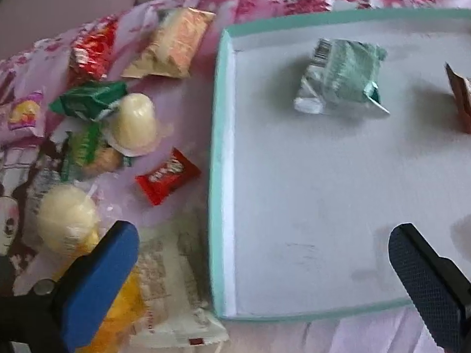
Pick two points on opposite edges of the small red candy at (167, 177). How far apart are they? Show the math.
Real span ≈ 2.2 cm
Edge pixels: (159, 165), (176, 189)
Span in pixels = √((176 − 159)² + (189 − 165)²) = 29 px
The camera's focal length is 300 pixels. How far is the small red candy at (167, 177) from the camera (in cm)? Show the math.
Distance from the camera = focal length × real span / span in pixels = 300 × 2.2 / 29 = 22.8 cm
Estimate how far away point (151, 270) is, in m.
0.173
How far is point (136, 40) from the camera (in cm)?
32.3
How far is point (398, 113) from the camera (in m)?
0.217
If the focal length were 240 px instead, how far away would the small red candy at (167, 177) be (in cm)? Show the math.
Distance from the camera = focal length × real span / span in pixels = 240 × 2.2 / 29 = 18.2 cm
